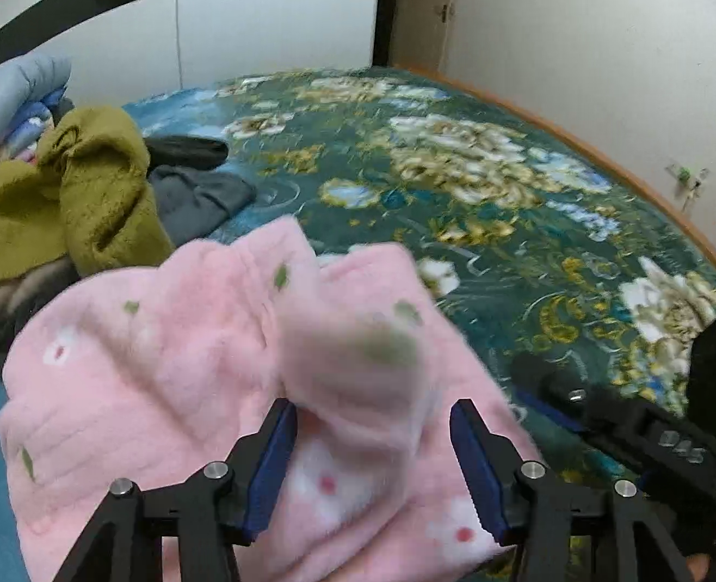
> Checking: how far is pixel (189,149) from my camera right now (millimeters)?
Approximately 422 mm.
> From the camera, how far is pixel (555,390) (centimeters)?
12.8 cm or so.
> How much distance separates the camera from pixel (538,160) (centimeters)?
I'd estimate 58.4 cm.
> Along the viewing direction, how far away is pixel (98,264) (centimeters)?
Roughly 21.6 cm.
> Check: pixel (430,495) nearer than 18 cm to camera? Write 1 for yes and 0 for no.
1
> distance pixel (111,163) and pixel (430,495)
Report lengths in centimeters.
Best guess: 38.3 cm.
